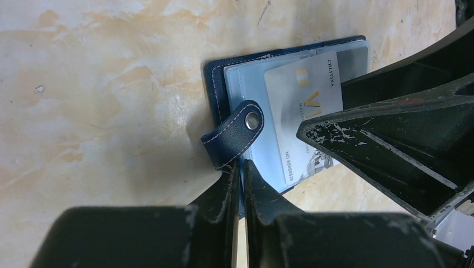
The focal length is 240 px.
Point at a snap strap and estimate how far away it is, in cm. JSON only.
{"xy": [235, 134], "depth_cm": 12.7}
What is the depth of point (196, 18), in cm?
12.2
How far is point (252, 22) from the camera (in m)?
0.142
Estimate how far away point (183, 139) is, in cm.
13.1
